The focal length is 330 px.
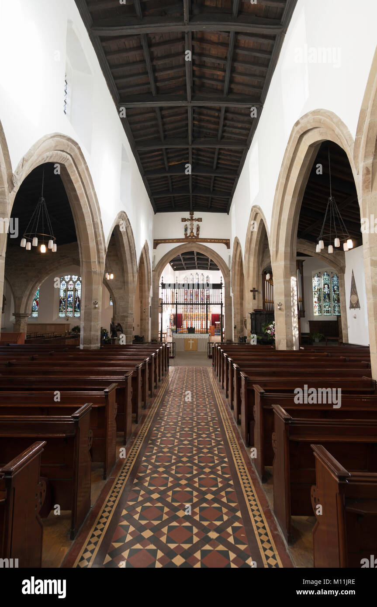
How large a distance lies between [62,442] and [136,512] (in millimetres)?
789

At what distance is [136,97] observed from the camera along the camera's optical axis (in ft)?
27.3

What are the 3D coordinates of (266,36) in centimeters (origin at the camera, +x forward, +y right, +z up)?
(661, 156, 534)

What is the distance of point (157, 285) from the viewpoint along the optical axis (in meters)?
15.0

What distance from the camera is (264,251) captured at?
13.6 m

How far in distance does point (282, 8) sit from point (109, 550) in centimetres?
818

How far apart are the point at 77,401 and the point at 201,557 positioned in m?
1.62

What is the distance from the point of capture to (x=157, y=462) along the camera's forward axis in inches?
131

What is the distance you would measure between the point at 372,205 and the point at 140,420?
3.98m

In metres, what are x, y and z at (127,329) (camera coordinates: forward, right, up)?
(11.17, -2.05, -0.86)

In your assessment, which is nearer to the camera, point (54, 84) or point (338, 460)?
point (338, 460)

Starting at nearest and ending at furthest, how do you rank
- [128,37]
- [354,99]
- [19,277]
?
1. [354,99]
2. [128,37]
3. [19,277]

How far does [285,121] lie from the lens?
21.1 feet

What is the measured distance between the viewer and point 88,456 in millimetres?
2457

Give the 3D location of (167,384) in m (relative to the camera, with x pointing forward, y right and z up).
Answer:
(7.43, -0.47, -1.81)

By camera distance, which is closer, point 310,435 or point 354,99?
point 310,435

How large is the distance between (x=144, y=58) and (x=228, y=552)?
28.3 feet

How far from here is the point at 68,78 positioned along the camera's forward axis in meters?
6.17

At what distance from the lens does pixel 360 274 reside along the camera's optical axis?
1098 centimetres

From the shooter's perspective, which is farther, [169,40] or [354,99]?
[169,40]

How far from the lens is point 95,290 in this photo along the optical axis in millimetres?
7348

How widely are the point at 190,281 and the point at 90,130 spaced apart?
2120 centimetres

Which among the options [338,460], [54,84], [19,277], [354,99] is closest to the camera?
[338,460]
